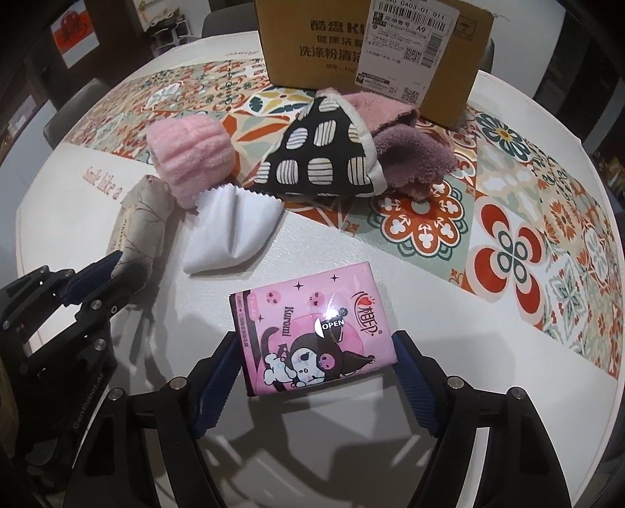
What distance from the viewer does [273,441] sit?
0.366 ft

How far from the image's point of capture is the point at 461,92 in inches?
5.94

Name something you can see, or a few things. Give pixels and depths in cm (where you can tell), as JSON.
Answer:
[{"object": "pink Kuromi tissue pack", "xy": [312, 333], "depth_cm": 10.3}, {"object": "purple fluffy cloth", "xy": [414, 156], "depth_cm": 12.7}, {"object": "patterned tile-print band", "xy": [527, 219]}]

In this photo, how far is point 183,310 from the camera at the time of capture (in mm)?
142

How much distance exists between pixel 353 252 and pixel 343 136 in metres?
0.071

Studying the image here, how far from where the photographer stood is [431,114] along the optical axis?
0.631 feet

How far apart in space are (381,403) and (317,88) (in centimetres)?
30.6

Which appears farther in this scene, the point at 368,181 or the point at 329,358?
the point at 368,181

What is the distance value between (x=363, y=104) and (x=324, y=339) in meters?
0.147

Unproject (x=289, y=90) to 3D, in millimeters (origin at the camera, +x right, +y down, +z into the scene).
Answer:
(-32, -219, 234)

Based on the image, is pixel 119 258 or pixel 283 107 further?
pixel 283 107

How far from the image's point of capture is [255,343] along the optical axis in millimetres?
102

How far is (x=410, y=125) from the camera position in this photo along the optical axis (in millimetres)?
134

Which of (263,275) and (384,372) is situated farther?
(263,275)

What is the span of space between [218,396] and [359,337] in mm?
64

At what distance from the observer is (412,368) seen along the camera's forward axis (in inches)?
3.29

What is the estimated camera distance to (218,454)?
10.8 cm

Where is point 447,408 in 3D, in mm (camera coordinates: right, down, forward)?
(44, 46, 62)
